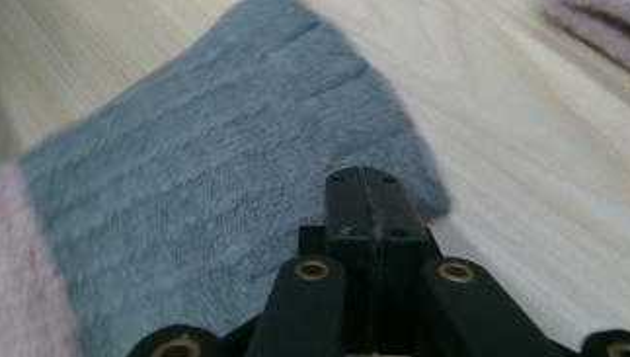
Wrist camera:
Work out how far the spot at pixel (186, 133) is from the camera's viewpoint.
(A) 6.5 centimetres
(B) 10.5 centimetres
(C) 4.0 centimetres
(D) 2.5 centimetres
(B) 10.5 centimetres
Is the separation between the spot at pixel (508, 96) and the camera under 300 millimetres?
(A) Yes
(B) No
(A) Yes
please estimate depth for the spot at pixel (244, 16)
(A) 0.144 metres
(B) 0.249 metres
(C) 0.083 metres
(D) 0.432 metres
(A) 0.144 metres
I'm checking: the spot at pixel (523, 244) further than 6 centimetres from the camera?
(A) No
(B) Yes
(B) Yes
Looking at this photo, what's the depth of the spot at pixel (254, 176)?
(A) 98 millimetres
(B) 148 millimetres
(A) 98 millimetres
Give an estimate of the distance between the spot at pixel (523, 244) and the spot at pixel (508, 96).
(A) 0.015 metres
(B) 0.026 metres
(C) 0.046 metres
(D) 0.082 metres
(C) 0.046 metres
